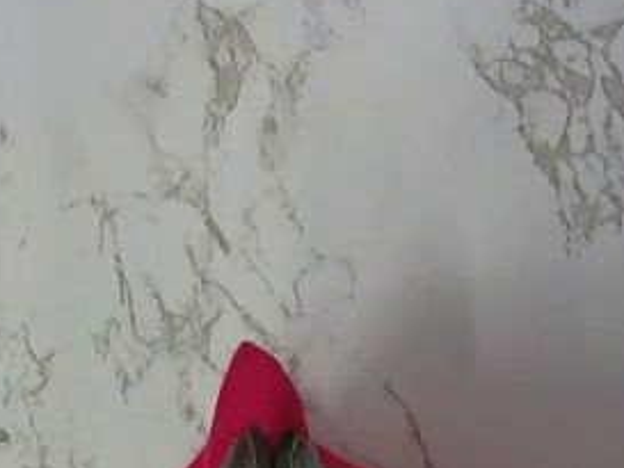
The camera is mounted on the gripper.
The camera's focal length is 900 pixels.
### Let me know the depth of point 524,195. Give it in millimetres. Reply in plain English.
The estimated depth of point 524,195 from the camera is 181 millimetres.

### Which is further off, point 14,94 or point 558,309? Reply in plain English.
Between point 14,94 and point 558,309, the greater distance from the camera belongs to point 14,94.

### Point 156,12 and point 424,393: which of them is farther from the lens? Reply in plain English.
When point 156,12 and point 424,393 are compared by camera distance, the farther is point 156,12.

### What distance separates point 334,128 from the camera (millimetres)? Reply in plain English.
The photo places point 334,128 at a depth of 202 millimetres.

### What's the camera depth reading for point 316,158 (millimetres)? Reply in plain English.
The photo places point 316,158 at a depth of 203 millimetres.

